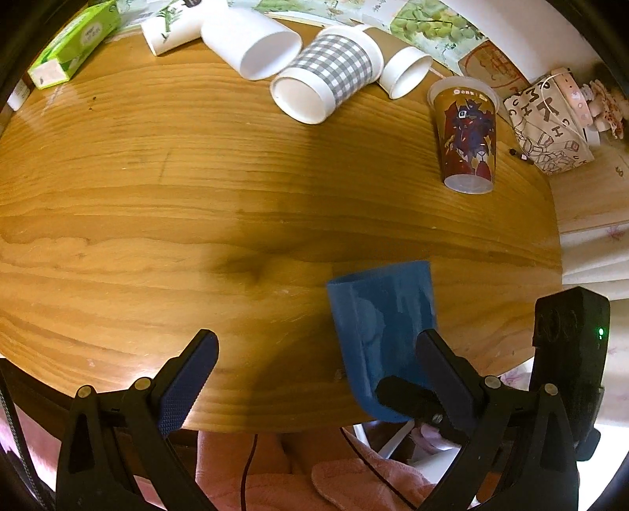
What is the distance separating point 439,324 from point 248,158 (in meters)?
0.222

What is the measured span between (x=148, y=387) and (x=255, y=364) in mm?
101

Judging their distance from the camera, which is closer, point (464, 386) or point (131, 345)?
point (464, 386)

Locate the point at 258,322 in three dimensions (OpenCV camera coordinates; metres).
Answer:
(-0.039, 0.041, 0.160)

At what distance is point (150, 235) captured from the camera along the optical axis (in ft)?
0.465

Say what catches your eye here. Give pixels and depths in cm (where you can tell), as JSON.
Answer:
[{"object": "table", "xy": [157, 196], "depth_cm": 14.4}, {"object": "printed cup", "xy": [468, 133], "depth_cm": 17.0}, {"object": "printed pouch", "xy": [546, 125]}, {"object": "checked cup", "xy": [326, 74], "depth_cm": 13.1}, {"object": "green tissue box", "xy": [74, 43]}]

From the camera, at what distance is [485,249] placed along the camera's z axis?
23.5cm

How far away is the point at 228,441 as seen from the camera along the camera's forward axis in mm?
284

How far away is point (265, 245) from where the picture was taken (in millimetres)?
165

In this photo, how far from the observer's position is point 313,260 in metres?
0.174

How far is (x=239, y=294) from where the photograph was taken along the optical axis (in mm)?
158

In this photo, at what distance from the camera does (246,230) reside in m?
0.162

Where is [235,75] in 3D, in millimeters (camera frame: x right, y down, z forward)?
(-75, -175, 166)

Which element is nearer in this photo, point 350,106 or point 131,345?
point 131,345

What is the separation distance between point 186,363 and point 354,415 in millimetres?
155

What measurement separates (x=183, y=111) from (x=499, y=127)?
48.9cm

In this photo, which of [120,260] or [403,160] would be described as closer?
[120,260]

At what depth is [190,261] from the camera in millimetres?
150
